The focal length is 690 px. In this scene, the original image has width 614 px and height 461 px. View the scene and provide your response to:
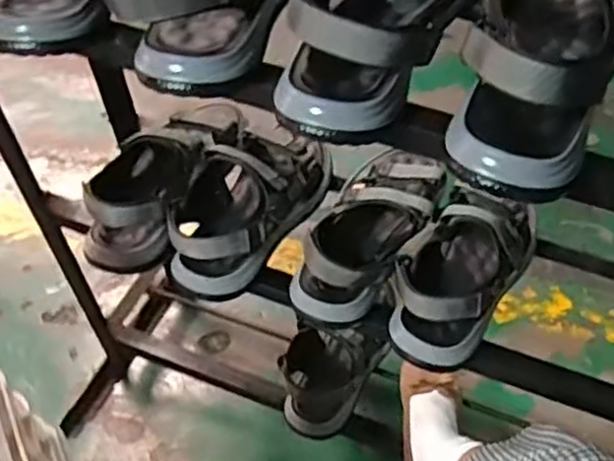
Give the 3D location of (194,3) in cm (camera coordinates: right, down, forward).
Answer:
(-8.2, -16.8, 51.9)

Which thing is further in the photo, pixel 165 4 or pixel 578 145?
pixel 165 4

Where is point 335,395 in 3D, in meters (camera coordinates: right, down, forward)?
(0.041, 0.228, 0.969)

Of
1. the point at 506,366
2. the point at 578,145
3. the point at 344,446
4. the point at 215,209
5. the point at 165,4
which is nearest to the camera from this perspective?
the point at 578,145

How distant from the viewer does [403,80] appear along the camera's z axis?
19.95 inches

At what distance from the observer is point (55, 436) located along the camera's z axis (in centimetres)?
110.0

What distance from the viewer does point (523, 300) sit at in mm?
1209

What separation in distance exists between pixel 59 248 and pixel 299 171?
1.157 feet

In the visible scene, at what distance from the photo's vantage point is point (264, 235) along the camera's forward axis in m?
0.769

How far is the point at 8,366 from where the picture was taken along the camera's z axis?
120.7 centimetres

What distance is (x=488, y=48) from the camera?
42.8cm

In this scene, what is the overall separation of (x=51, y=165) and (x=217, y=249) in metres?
0.885

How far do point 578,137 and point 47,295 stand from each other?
1.063 m

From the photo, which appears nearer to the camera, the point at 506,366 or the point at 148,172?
the point at 506,366

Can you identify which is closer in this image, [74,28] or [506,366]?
[74,28]

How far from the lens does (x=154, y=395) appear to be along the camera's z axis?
1.158 meters

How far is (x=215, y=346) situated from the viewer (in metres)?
1.197

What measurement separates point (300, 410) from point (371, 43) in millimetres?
639

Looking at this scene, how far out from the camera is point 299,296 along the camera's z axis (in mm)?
747

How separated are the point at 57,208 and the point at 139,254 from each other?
166 mm

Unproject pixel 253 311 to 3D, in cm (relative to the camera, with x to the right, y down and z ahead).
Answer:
(-9.1, 14.1, 122.7)

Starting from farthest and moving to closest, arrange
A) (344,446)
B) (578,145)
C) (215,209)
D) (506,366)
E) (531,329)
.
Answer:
(531,329), (344,446), (215,209), (506,366), (578,145)

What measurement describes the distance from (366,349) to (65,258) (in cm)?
42.5
